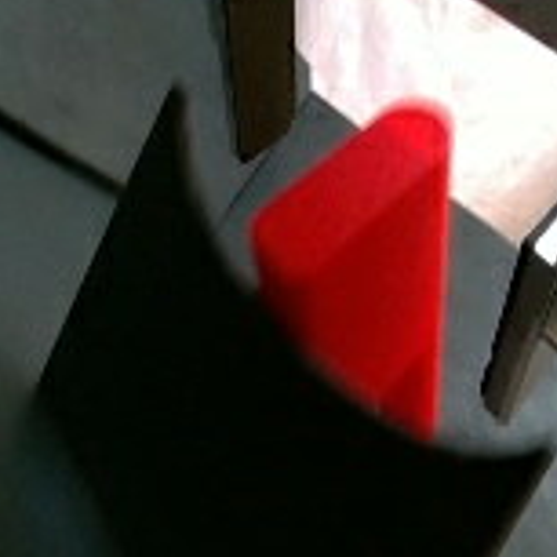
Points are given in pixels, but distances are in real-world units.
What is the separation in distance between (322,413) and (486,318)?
0.326 metres

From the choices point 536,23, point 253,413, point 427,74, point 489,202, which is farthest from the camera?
point 427,74

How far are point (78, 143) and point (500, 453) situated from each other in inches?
13.50

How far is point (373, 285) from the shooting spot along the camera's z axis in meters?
0.132

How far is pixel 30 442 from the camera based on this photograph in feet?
0.481

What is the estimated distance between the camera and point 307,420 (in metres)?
0.112

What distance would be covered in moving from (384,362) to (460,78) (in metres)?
0.576

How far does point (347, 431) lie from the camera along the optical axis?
107mm

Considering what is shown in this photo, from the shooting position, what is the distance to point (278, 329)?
0.121 meters

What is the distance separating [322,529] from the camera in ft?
0.347

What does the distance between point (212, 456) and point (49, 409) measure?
61 millimetres

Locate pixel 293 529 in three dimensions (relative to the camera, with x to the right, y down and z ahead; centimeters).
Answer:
(0.3, 3.7, 10.9)

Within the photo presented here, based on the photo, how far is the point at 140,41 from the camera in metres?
0.433

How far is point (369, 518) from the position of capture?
100 mm

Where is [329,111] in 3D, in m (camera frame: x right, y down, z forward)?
(0.053, -0.127, 0.596)

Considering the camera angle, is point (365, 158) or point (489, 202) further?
point (489, 202)

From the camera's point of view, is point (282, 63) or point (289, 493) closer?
point (289, 493)

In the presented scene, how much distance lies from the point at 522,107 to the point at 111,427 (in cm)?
58.8

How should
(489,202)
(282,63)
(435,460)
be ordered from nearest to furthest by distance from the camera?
(435,460)
(282,63)
(489,202)

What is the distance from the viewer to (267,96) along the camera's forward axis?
158 mm

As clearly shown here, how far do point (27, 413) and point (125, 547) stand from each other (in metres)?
0.042

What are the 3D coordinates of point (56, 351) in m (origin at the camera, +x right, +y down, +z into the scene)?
(-0.063, 0.016, 0.167)

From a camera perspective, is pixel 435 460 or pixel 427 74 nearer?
pixel 435 460
